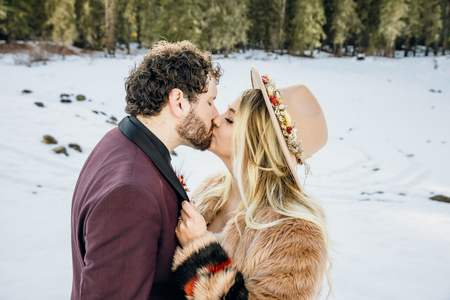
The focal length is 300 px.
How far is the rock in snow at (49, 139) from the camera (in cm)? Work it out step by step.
Edge pixels: (42, 139), (57, 142)
Real span ≈ 31.3 cm
Span in the image = √((57 - 42)² + (142 - 139)²) = 15 px
Depth = focal length × real span / span in the image = 300 × 31.3 / 15 = 626.0 cm
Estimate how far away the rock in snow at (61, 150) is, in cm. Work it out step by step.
Edge pixels: (53, 149), (68, 153)
Real span ≈ 32.3 cm
Span in the image = √((68 - 53)² + (153 - 149)²) = 16 px
Depth = focal length × real span / span in the image = 300 × 32.3 / 16 = 605.6 cm
